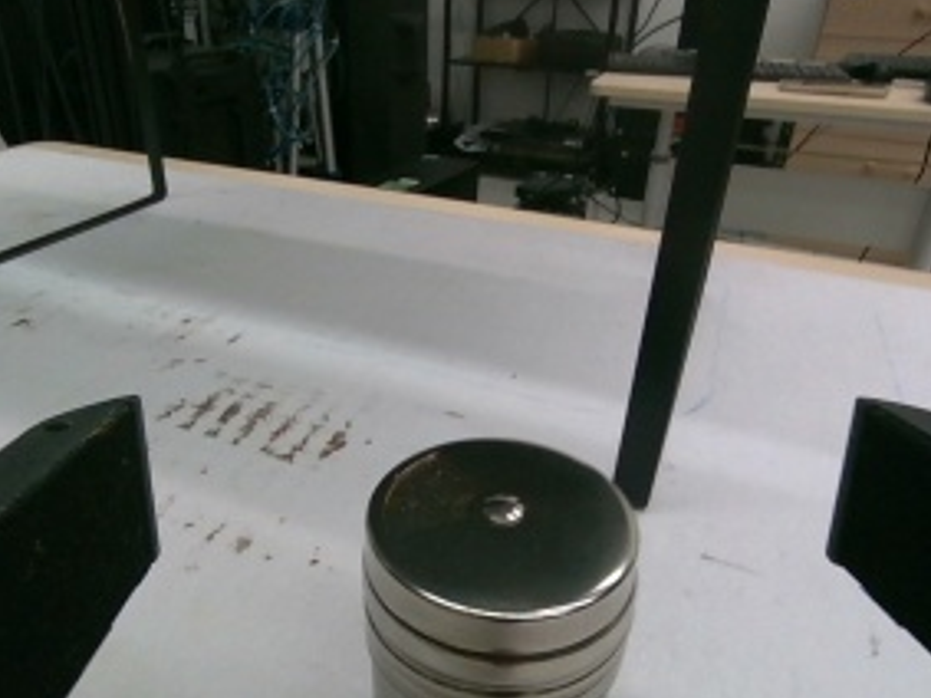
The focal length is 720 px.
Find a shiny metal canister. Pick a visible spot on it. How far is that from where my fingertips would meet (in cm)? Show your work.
Where the fingertips would meet: pixel (480, 421), depth ≈ 11.2 cm
Shiny metal canister: pixel (498, 558), depth ≈ 9.9 cm
Forward = object depth − fingertip depth = 9.9 − 11.2 = -1.3 cm
Right of the fingertips ≈ 0.1 cm
Down from the fingertips ≈ 1.8 cm
Distance = √(forward² + right² + down²) = √((-1.3)² + 0.1² + 1.8²) = 2.2 cm
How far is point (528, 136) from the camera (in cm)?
308.1
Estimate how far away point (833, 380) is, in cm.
29.9
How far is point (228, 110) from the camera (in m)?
2.056
